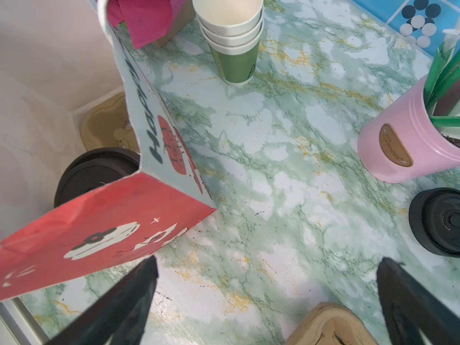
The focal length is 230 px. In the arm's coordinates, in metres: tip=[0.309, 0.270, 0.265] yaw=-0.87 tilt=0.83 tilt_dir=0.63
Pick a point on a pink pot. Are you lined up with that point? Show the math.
Pink pot: at (404, 151)
Spot straight below the gripper: (246, 245)
Offset right in the picture ≈ 0.186 m
Offset up in the picture ≈ 0.105 m
Picture right, in the arm's axes = (cos(yaw), sin(yaw)) = (cos(-0.87), sin(-0.87)) = (0.645, -0.764)
Picture up, in the arm's axes = (-sin(yaw), cos(yaw)) = (0.764, 0.645)
Move = offset right * picture right + offset up * picture up = 0.186 * (0.645, -0.764) + 0.105 * (0.764, 0.645) = (0.200, -0.074) m
Target = tip + move = (0.309, 0.270) + (0.200, -0.074) = (0.509, 0.196) m
Length of the move = sqrt(0.200^2 + (-0.074)^2) = 0.213 m
Lined up (within 0.02 m)? 0.213 >= 0.02, so no
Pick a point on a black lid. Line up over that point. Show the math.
Black lid: at (449, 226)
Spot straight below the gripper: (246, 245)
Offset right in the picture ≈ 0.278 m
Offset up in the picture ≈ 0.027 m
Picture right, in the arm's axes = (cos(yaw), sin(yaw)) = (cos(-0.87), sin(-0.87)) = (0.645, -0.764)
Picture up, in the arm's axes = (-sin(yaw), cos(yaw)) = (0.764, 0.645)
Move = offset right * picture right + offset up * picture up = 0.278 * (0.645, -0.764) + 0.027 * (0.764, 0.645) = (0.200, -0.195) m
Target = tip + move = (0.309, 0.270) + (0.200, -0.195) = (0.509, 0.075) m
Length of the move = sqrt(0.200^2 + (-0.195)^2) = 0.279 m
Already lined up (within 0.02 m)? 0.279 >= 0.02, so no
